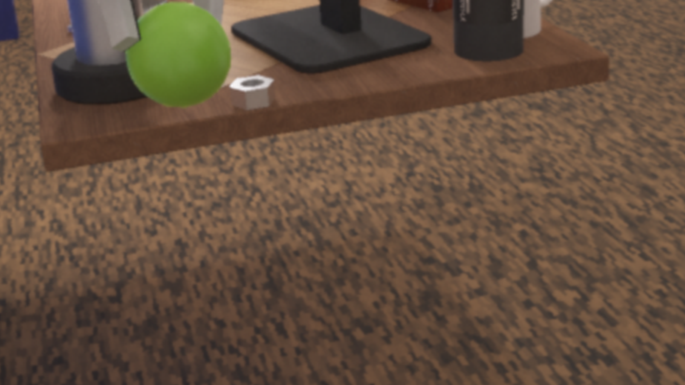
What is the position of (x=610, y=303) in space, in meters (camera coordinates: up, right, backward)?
(-0.216, 0.526, -2.148)

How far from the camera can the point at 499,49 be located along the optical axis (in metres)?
1.146

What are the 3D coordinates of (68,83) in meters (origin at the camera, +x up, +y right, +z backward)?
(0.112, -0.280, -1.101)

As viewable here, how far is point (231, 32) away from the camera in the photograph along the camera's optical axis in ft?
4.266

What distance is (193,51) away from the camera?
0.621 meters

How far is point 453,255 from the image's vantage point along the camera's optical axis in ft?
7.749

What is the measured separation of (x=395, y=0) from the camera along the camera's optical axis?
54.72 inches

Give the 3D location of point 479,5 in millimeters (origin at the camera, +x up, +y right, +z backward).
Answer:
(196, 143, -1127)

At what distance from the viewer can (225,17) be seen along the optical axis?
137.5 cm

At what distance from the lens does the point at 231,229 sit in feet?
8.341

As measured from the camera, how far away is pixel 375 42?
3.954ft

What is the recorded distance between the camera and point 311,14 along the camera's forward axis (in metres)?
1.325
